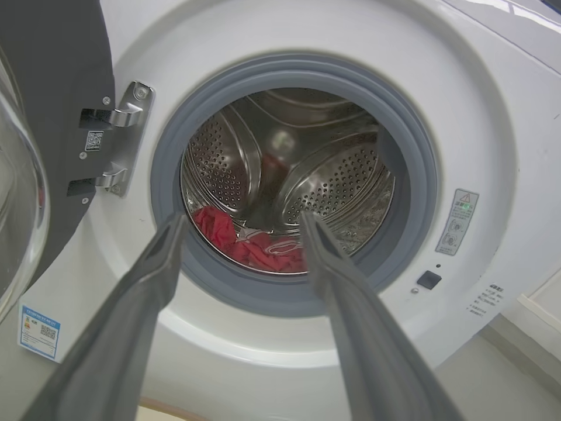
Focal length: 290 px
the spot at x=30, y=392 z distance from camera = 45.1 cm
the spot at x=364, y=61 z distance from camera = 29.0 cm
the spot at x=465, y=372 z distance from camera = 114.1 cm
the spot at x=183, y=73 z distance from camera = 29.7 cm
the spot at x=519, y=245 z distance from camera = 35.5 cm
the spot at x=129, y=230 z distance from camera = 37.9 cm
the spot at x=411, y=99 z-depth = 30.6 cm
